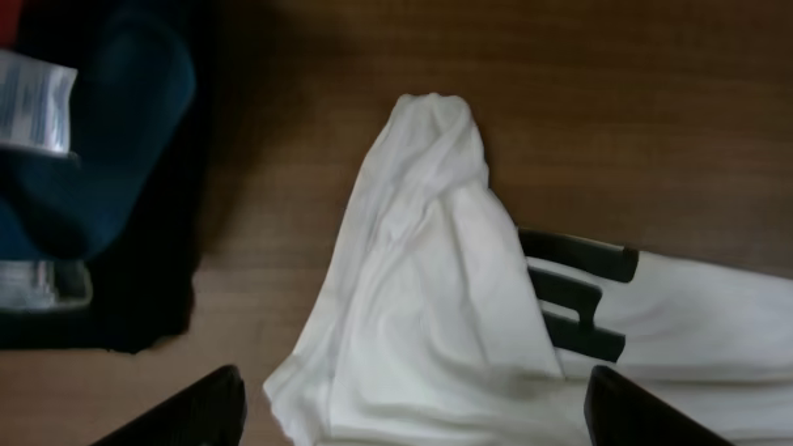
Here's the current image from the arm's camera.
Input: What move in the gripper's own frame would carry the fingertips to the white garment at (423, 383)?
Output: 0.003 metres right; 0.130 metres down; 0.130 metres forward
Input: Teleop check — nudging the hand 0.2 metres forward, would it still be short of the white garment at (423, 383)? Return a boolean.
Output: False
